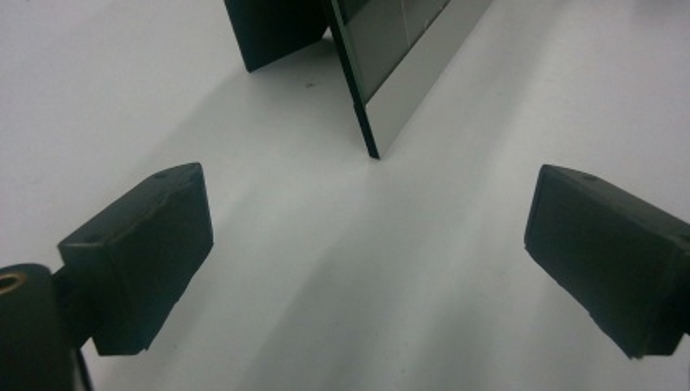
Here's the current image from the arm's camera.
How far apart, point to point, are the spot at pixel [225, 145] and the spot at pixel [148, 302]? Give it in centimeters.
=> around 11.0cm
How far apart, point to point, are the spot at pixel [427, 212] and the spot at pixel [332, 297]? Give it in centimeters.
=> around 4.8cm
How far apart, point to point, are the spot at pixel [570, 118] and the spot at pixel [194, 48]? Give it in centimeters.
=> around 20.4cm
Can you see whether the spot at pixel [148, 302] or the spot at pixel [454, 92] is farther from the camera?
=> the spot at pixel [454, 92]
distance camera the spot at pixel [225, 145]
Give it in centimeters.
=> around 16.5cm
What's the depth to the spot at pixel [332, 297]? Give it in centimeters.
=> around 12.2cm
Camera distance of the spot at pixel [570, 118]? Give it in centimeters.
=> around 15.6cm
